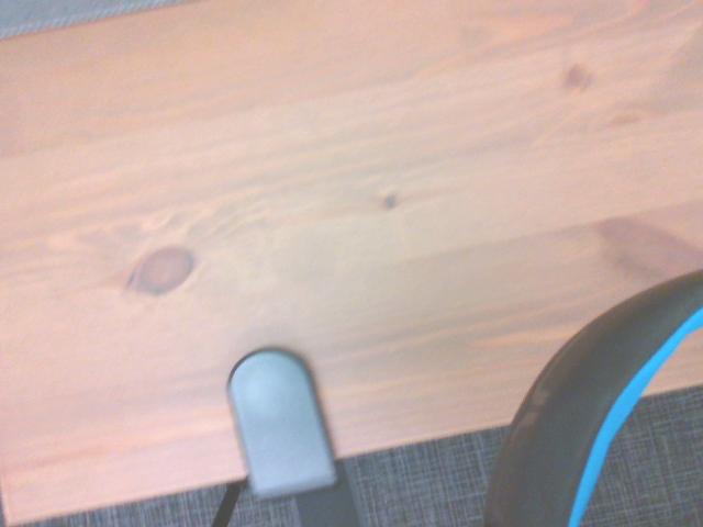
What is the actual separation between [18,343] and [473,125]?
24.1 centimetres

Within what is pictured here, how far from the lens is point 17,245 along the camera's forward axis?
0.32 meters

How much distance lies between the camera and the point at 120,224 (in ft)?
1.06

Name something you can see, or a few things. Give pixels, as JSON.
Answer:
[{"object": "headband", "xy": [592, 407]}]

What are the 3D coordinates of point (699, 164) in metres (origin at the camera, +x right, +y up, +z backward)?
(0.168, 0.049, -0.325)

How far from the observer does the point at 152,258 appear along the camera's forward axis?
0.32m

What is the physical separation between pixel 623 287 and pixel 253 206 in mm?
180

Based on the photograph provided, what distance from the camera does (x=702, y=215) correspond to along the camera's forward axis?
0.32 metres

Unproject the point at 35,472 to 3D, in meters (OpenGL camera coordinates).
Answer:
(-0.144, -0.095, -0.307)

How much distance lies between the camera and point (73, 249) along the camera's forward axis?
1.055 ft

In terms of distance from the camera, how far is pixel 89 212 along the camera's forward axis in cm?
32.4

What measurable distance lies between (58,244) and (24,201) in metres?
0.03

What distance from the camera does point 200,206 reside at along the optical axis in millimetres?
324

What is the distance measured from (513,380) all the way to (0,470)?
23.9 cm

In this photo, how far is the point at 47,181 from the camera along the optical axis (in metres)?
0.33
